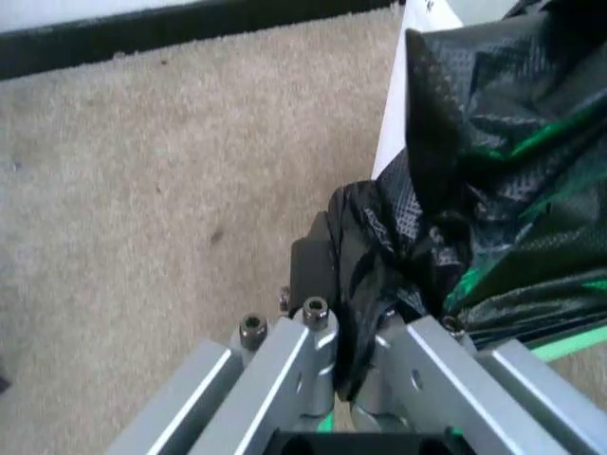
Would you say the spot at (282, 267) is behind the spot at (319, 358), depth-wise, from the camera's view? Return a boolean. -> True
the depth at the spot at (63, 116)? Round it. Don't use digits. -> Forty-five centimetres
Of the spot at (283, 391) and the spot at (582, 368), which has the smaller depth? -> The spot at (283, 391)
